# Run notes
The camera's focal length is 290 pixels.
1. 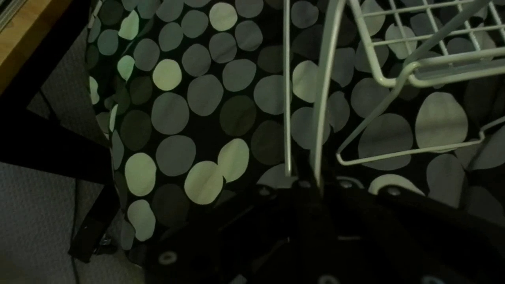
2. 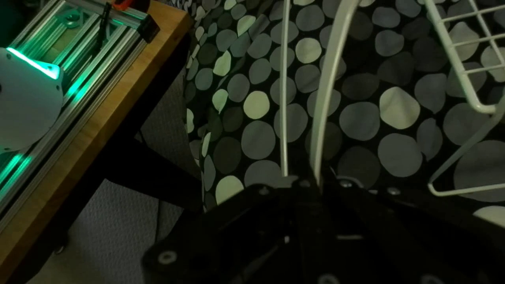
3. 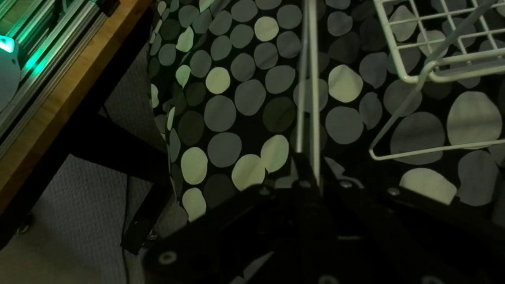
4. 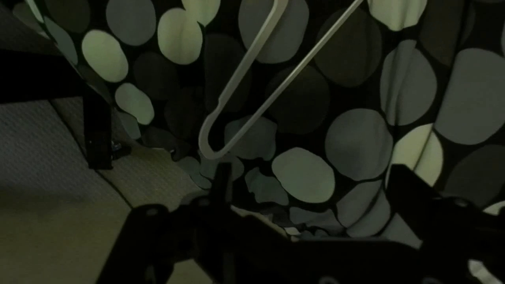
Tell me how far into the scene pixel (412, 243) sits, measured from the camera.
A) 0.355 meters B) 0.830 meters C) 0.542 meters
A) 0.355 meters
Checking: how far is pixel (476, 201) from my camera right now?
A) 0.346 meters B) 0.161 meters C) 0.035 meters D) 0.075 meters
A) 0.346 meters
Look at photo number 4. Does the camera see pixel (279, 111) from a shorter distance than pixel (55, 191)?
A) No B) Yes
B) Yes
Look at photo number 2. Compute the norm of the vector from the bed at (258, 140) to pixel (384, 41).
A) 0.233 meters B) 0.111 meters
A) 0.233 meters
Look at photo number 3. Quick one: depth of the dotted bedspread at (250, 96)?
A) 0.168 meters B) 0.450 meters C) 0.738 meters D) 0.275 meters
B) 0.450 meters
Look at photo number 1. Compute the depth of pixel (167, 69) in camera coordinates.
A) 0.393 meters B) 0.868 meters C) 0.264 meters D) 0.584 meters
A) 0.393 meters
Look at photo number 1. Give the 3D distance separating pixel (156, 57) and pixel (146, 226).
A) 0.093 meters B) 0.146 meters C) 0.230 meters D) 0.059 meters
C) 0.230 meters
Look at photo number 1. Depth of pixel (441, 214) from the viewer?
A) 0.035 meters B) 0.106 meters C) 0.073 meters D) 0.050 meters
B) 0.106 meters
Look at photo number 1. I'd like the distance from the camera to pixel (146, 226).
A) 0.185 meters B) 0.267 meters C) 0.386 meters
C) 0.386 meters
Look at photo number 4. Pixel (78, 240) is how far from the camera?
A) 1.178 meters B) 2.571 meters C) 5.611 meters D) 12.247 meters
A) 1.178 meters
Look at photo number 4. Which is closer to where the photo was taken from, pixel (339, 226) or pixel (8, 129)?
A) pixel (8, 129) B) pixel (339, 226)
B) pixel (339, 226)
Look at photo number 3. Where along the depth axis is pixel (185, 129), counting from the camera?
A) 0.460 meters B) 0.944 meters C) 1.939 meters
A) 0.460 meters
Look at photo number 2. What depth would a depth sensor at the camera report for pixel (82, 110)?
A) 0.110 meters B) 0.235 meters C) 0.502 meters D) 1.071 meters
C) 0.502 meters
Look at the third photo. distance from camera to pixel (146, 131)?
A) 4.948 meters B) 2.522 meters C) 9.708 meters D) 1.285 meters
D) 1.285 meters
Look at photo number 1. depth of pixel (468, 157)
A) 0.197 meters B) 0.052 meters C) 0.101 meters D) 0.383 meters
D) 0.383 meters
